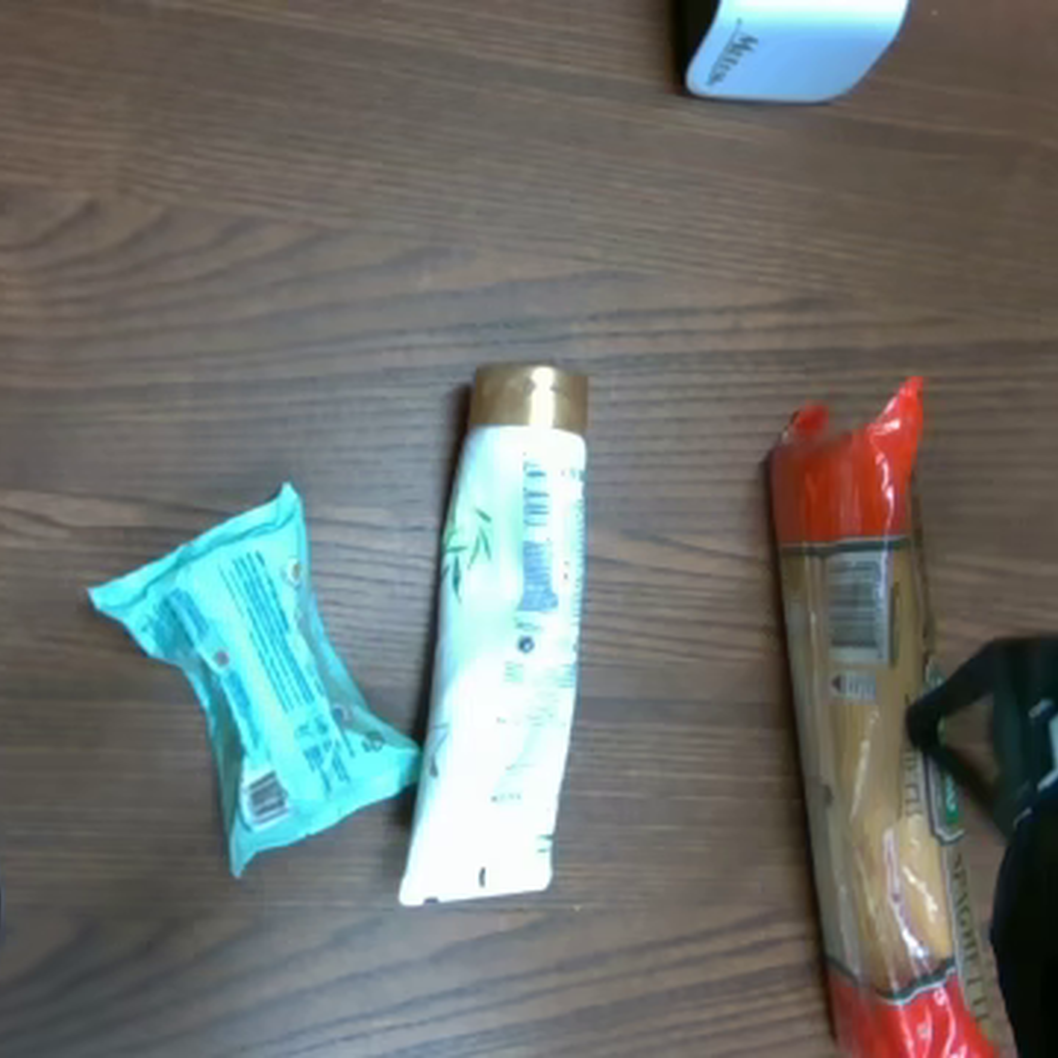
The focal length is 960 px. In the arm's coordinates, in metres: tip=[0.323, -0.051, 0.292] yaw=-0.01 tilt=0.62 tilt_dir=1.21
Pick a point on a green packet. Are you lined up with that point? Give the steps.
Green packet: pixel (218, 606)
Going straight down, the gripper lands at: (303, 704)
Gap right in the picture ≈ -0.032 m
Gap up in the picture ≈ 0.035 m
Picture right, in the arm's axes = (cos(yaw), sin(yaw)) = (cos(-0.01), sin(-0.01)) = (1.000, -0.010)
Picture up, in the arm's axes = (-sin(yaw), cos(yaw)) = (0.010, 1.000)
Move = gap right × picture right + gap up × picture up = -0.032 × (1.000, -0.010) + 0.035 × (0.010, 1.000) = (-0.032, 0.035) m
Target = tip + move = (0.323, -0.051) + (-0.032, 0.035) = (0.291, -0.016) m
Length of the move = √((-0.032)² + 0.035²) = 0.047 m
Lined up (within 0.02 m)? 0.047 ≥ 0.02, so no
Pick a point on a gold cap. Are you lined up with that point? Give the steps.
Gold cap: pixel (524, 395)
Going straight down, the gripper lands at: (303, 704)
Gap right in the picture ≈ 0.080 m
Gap up in the picture ≈ 0.120 m
Picture right, in the arm's axes = (cos(yaw), sin(yaw)) = (cos(-0.01), sin(-0.01)) = (1.000, -0.010)
Picture up, in the arm's axes = (-sin(yaw), cos(yaw)) = (0.010, 1.000)
Move = gap right × picture right + gap up × picture up = 0.080 × (1.000, -0.010) + 0.120 × (0.010, 1.000) = (0.081, 0.119) m
Target = tip + move = (0.323, -0.051) + (0.081, 0.119) = (0.404, 0.068) m
Length of the move = √(0.081² + 0.119²) = 0.144 m
Lined up (within 0.02 m)? 0.144 ≥ 0.02, so no
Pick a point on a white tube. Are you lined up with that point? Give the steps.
White tube: pixel (512, 571)
Going straight down, the gripper lands at: (303, 704)
Gap right in the picture ≈ 0.076 m
Gap up in the picture ≈ 0.051 m
Picture right, in the arm's axes = (cos(yaw), sin(yaw)) = (cos(-0.01), sin(-0.01)) = (1.000, -0.010)
Picture up, in the arm's axes = (-sin(yaw), cos(yaw)) = (0.010, 1.000)
Move = gap right × picture right + gap up × picture up = 0.076 × (1.000, -0.010) + 0.051 × (0.010, 1.000) = (0.077, 0.050) m
Target = tip + move = (0.323, -0.051) + (0.077, 0.050) = (0.400, -0.001) m
Length of the move = √(0.077² + 0.050²) = 0.092 m
Lined up (within 0.02 m)? 0.092 ≥ 0.02, so no
